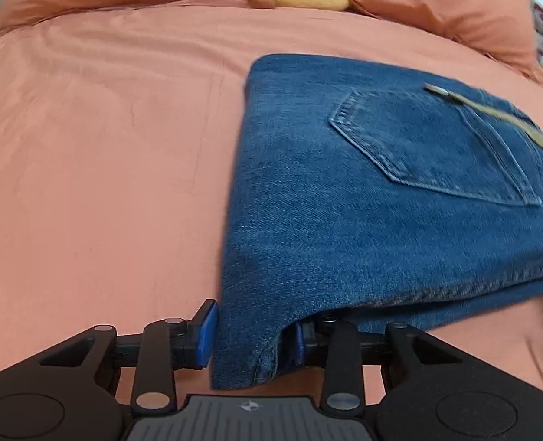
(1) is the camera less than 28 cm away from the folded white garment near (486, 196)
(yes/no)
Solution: This image doesn't seem to have a folded white garment in it.
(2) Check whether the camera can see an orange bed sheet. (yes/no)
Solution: Yes.
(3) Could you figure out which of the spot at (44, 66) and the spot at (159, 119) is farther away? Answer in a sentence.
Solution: It's the spot at (44, 66).
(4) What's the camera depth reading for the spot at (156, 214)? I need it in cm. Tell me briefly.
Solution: 18.0 cm or so.
